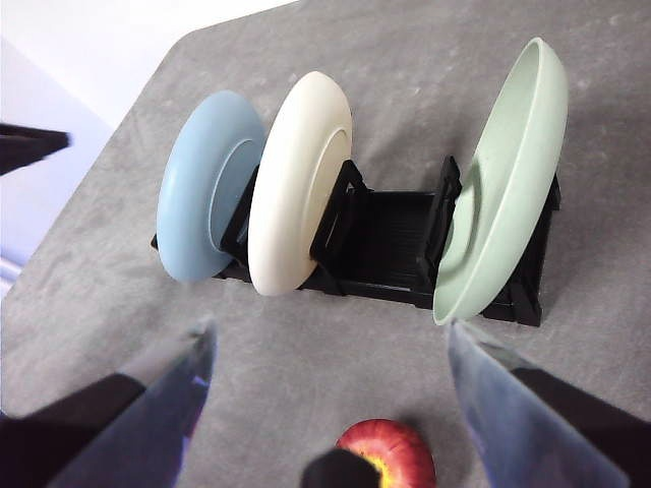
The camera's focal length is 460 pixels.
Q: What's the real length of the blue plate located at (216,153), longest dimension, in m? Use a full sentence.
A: The longest visible dimension of the blue plate located at (216,153) is 0.181 m.
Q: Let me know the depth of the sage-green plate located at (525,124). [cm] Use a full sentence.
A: Seen from the camera, the sage-green plate located at (525,124) lies at a depth of 23.0 cm.
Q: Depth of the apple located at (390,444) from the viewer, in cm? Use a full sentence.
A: In camera coordinates, the apple located at (390,444) has a depth of 31.7 cm.
